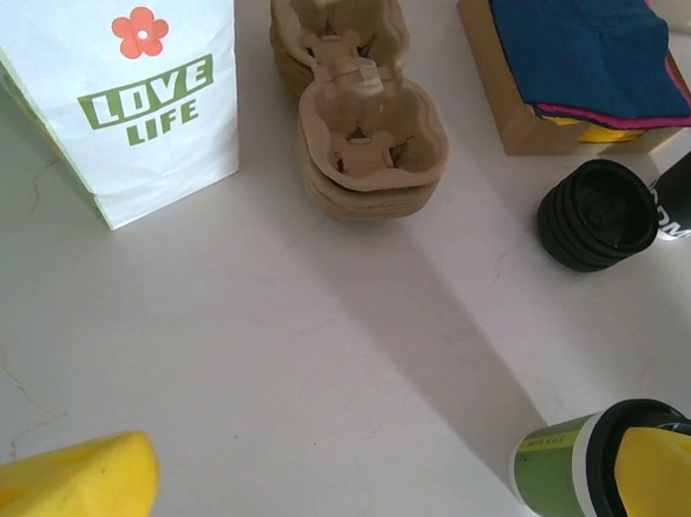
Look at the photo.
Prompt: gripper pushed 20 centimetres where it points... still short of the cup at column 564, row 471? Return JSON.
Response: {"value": false}

